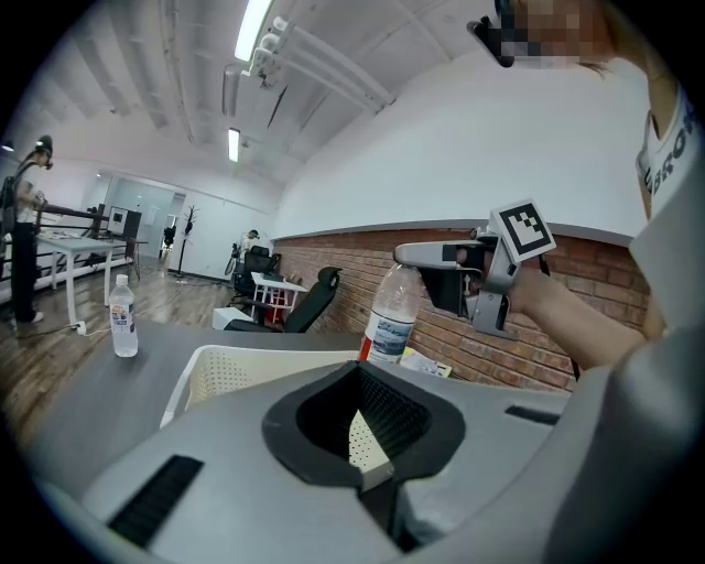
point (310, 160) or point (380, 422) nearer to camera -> point (380, 422)
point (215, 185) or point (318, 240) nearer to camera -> point (318, 240)
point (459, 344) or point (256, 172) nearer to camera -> point (459, 344)
